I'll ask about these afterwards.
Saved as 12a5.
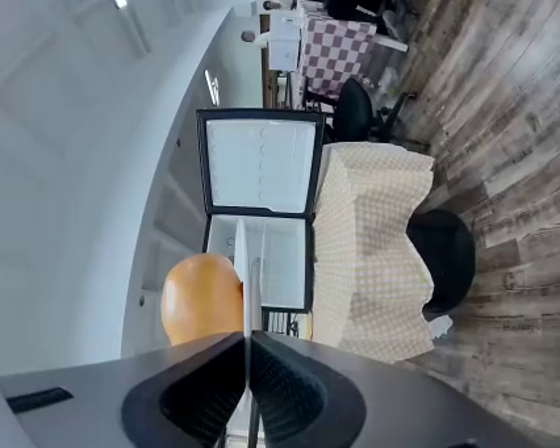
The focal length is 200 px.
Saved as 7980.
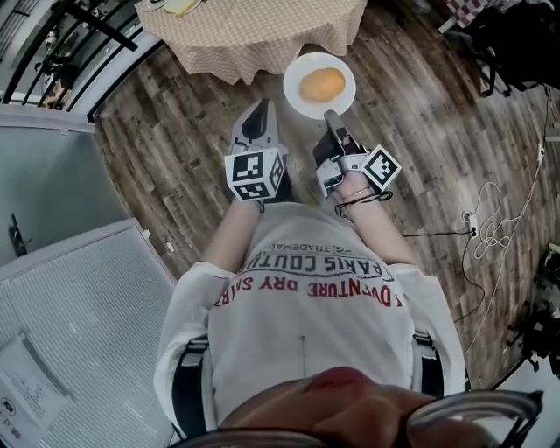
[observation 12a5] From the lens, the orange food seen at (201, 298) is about 0.12 metres away.
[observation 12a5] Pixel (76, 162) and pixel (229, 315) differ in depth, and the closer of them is pixel (229, 315).
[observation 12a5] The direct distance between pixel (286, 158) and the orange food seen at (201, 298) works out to 0.68 metres.
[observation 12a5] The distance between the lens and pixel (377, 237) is 0.50 metres.
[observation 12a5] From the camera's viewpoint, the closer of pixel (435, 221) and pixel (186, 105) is pixel (435, 221).
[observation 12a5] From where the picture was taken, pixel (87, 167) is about 1.81 metres away.
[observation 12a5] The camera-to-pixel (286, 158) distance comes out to 0.73 metres.
